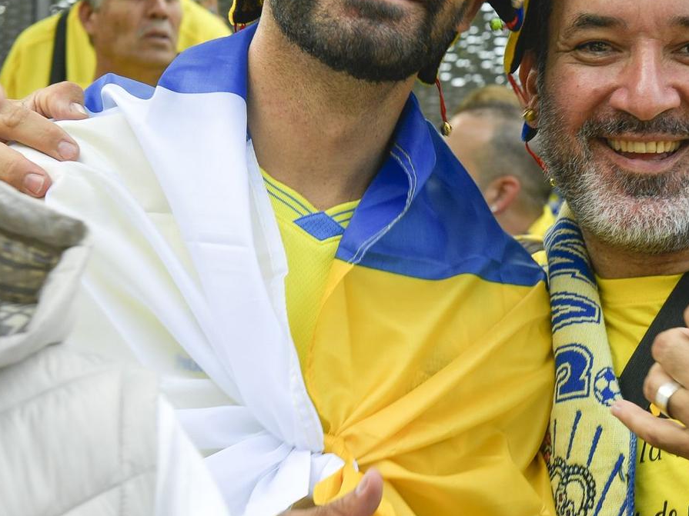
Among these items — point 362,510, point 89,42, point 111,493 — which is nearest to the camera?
point 111,493

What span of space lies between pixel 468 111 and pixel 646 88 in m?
3.07

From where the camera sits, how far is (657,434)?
7.62ft

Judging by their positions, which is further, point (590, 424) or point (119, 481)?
point (590, 424)

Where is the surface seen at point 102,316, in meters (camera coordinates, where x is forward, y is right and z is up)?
(2.60, -0.41, -0.10)

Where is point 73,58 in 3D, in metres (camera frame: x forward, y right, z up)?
(5.40, -0.95, 0.71)

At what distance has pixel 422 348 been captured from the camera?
274cm

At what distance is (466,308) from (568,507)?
1.34 feet

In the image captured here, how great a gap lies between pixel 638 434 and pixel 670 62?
85 centimetres

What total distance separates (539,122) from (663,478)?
796 mm

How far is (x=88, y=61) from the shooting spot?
5.41 meters

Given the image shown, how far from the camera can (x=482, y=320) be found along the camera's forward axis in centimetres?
286

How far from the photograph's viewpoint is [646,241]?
2894 mm

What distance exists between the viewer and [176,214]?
8.79 feet

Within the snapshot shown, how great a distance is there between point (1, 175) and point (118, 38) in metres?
2.55

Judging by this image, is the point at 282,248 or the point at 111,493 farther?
the point at 282,248

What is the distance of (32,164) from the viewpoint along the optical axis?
2.65 m

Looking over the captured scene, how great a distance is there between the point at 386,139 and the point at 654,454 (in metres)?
0.80

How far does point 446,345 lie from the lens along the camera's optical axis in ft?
9.15

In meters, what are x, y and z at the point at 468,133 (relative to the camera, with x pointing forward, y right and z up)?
(5.78, 0.47, 0.47)

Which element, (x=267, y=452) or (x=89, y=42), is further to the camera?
(x=89, y=42)

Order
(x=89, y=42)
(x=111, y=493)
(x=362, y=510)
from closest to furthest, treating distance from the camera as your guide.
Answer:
(x=111, y=493), (x=362, y=510), (x=89, y=42)

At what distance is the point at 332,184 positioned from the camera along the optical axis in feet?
9.56
